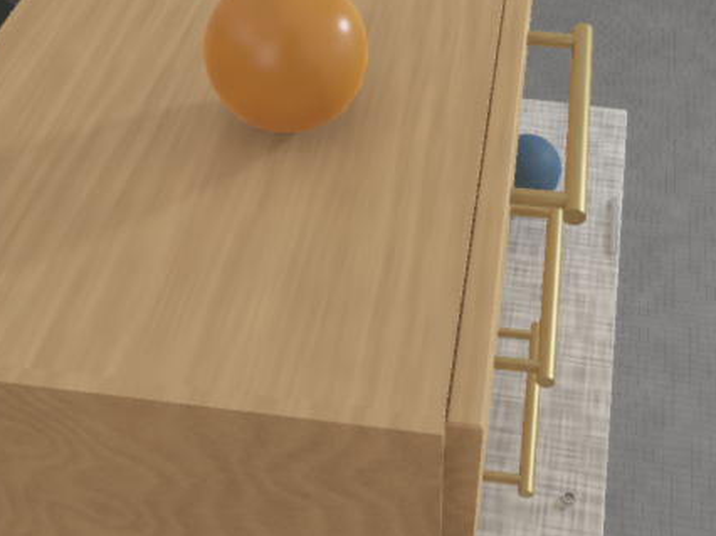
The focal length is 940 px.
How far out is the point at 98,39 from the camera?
41.1 cm

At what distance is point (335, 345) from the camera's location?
0.978 ft

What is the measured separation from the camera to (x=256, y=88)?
12.98 inches

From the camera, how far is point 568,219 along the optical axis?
426mm

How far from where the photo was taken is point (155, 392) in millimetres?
290

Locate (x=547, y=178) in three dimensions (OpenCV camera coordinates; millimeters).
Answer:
(174, -82, 857)

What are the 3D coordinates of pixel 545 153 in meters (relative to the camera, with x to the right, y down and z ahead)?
(0.172, -0.105, 0.856)

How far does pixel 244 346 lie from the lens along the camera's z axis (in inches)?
11.79

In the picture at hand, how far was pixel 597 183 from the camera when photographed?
91.5 cm

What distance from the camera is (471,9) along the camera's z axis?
413 millimetres

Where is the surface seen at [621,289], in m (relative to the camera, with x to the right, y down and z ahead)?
(0.521, 0.043, 1.841)

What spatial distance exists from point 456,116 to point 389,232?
6.6cm

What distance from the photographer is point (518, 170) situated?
0.855 m
